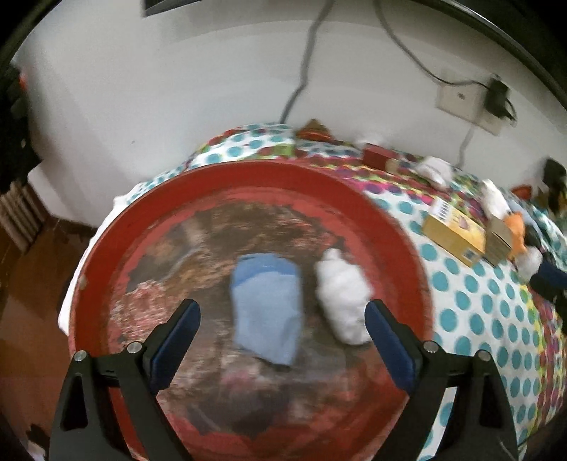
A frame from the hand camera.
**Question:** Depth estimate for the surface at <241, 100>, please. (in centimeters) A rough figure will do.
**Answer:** 37 centimeters

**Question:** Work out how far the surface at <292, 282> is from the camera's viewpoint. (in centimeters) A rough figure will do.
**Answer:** 15 centimeters

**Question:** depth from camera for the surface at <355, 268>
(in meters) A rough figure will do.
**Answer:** 0.15 meters

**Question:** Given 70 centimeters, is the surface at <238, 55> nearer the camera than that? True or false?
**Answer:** True

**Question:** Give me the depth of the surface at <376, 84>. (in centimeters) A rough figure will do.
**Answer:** 28 centimeters

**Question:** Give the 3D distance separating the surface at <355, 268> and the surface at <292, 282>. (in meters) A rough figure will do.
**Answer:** 0.05 meters

